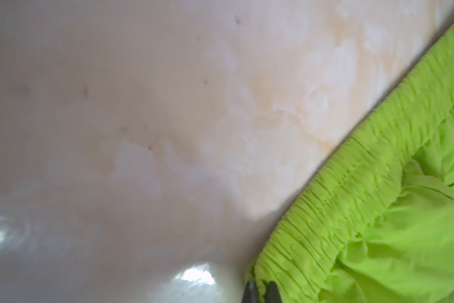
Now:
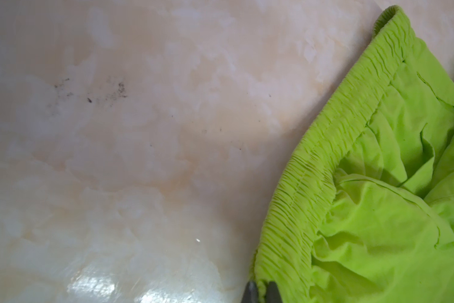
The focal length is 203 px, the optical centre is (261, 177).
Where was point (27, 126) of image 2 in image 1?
out of view
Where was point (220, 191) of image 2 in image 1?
[88, 251]
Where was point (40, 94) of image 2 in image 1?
out of view
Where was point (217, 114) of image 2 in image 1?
[64, 43]
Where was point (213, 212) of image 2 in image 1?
[70, 297]
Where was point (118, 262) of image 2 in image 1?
out of view
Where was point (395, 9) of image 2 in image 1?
out of view
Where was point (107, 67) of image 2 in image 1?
out of view
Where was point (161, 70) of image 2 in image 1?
out of view
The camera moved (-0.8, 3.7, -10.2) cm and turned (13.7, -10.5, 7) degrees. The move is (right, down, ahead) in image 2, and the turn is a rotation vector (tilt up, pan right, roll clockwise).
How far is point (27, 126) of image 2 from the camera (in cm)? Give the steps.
In image 1: out of view, so can't triangulate
Depth ≈ 12.8 cm
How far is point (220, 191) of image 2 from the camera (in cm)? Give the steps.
In image 1: (88, 251)
Lens distortion: small, but non-square pixels can throw off triangulation
Depth ≈ 17.5 cm
